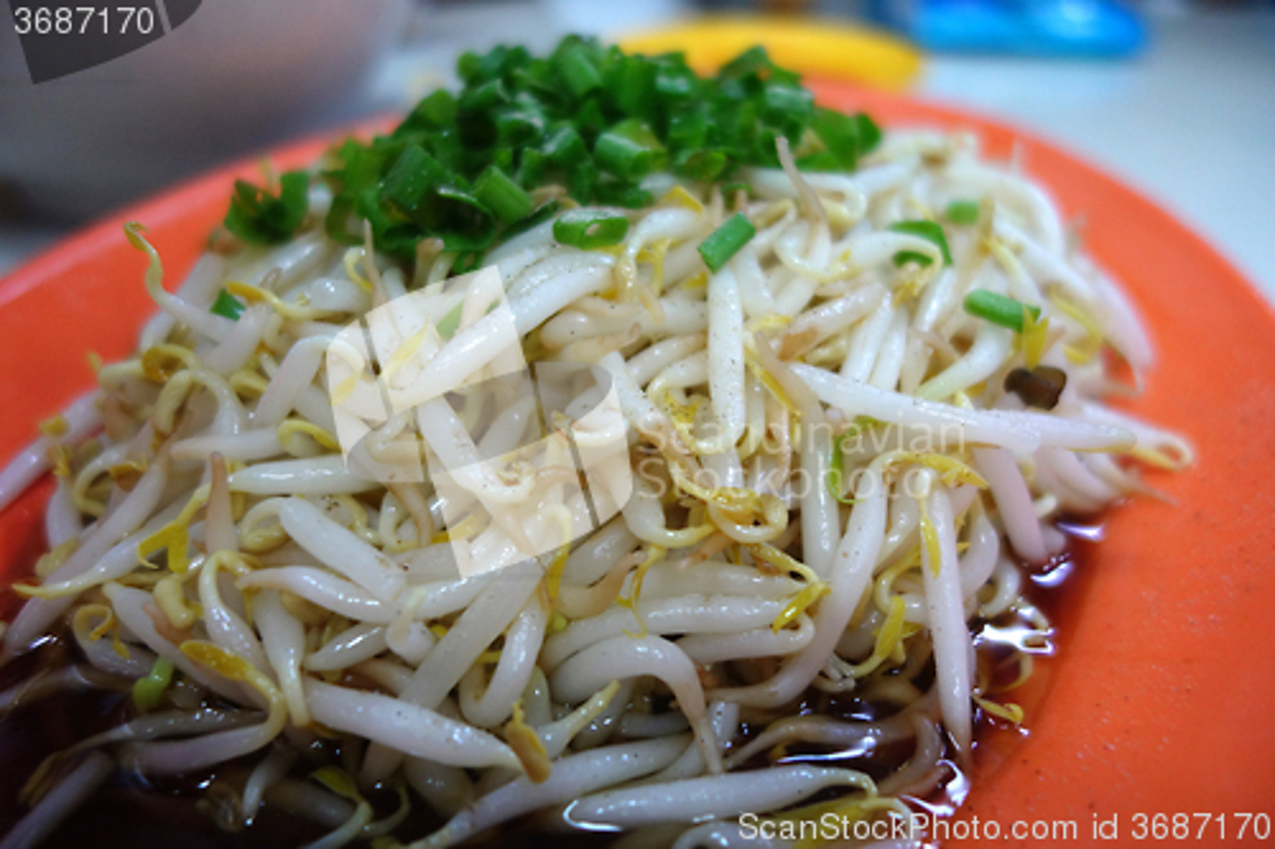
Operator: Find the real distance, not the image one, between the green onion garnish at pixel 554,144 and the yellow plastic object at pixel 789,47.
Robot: 16.5 centimetres
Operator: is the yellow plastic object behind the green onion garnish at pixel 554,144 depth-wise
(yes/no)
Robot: Yes
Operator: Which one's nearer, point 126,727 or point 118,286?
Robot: Point 126,727
